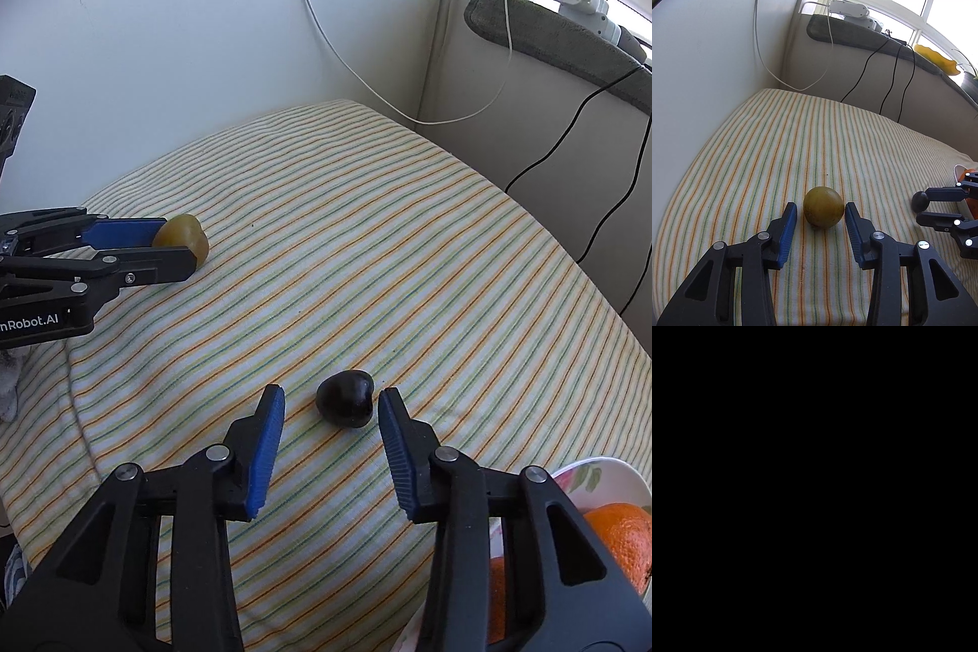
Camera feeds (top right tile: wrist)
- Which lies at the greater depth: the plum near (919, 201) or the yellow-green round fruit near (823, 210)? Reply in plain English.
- The plum is the more distant one.
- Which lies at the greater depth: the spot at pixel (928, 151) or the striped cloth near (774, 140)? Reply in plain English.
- The spot at pixel (928, 151) is the more distant one.
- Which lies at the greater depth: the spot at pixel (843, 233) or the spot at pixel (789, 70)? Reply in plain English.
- The spot at pixel (789, 70) is the more distant one.
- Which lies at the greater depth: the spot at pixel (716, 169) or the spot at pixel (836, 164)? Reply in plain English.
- The spot at pixel (836, 164) is the more distant one.
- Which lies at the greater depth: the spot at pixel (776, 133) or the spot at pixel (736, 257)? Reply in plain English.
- The spot at pixel (776, 133) is the more distant one.
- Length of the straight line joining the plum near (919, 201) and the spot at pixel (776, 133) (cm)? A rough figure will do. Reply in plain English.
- Estimated: 19 cm.
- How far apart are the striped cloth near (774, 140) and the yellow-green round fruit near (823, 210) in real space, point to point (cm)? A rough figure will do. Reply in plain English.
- Roughly 11 cm in a straight line.
